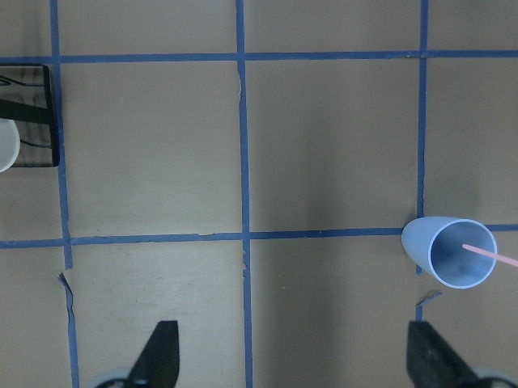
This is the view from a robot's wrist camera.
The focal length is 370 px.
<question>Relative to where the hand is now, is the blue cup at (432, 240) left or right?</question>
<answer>right</answer>
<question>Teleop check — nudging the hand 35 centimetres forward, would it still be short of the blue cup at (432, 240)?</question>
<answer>no</answer>
